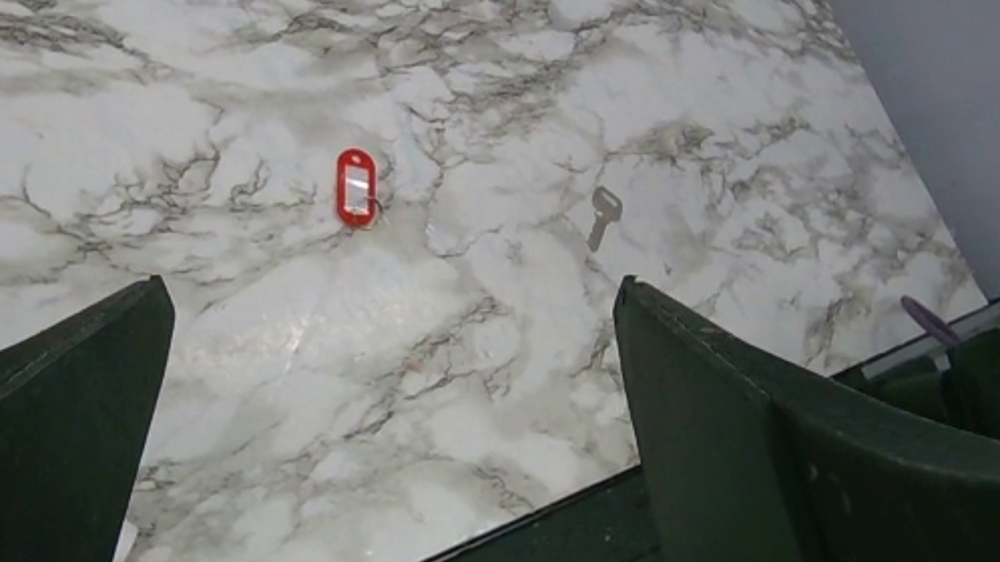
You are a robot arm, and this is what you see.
<question>How far is the key at 609,207 displaced sideways from the gripper fingers, in m?</question>
<answer>0.134 m to the right</answer>
<question>from the fingertips, is the red tag at 354,187 under 0.6 m away</question>
<answer>yes</answer>
<question>how far till the fingertips are even with the key at 609,207
I need it in m.</question>
<answer>0.265 m</answer>
